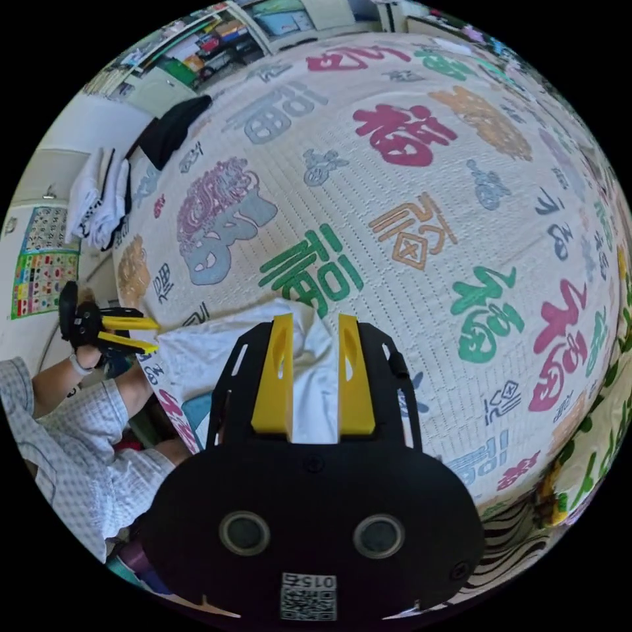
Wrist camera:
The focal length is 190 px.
From the viewpoint of this photo, pixel (249,203) is 212 mm away.
The distance from the camera to pixel (361,386) comes out to 74 mm.
From pixel (227,346) to pixel (271,164) it is 269 mm.
distance from pixel (365,401) to pixel (230,231) is roughly 266 mm
